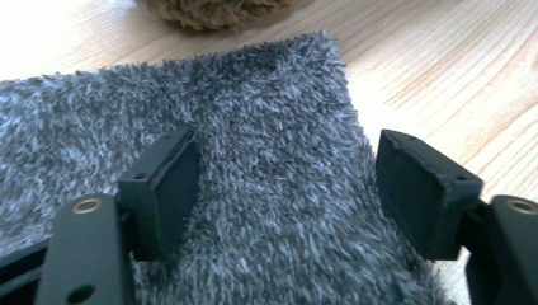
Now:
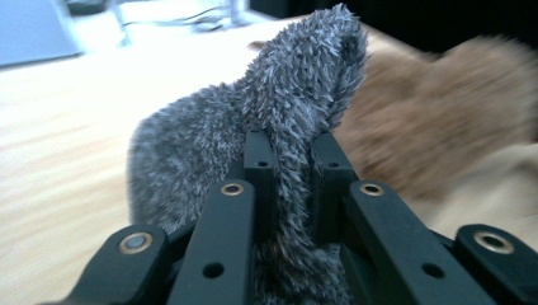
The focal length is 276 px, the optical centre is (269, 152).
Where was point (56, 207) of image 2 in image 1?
out of view
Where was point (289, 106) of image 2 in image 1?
moved
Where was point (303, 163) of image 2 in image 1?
moved
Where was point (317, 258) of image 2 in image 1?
moved
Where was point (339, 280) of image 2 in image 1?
moved
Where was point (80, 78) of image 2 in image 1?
out of view
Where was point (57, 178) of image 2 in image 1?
out of view
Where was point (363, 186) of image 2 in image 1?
on the gripper
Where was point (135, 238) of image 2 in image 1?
on the gripper
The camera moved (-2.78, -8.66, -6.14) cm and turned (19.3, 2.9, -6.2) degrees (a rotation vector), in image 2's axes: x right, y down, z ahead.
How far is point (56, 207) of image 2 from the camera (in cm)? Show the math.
Same point in image 1: out of view, so can't triangulate
Estimated depth ~ 22.2 cm
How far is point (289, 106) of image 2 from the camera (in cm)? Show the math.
Same point in image 1: it moved, so can't triangulate
Estimated depth ~ 9.8 cm
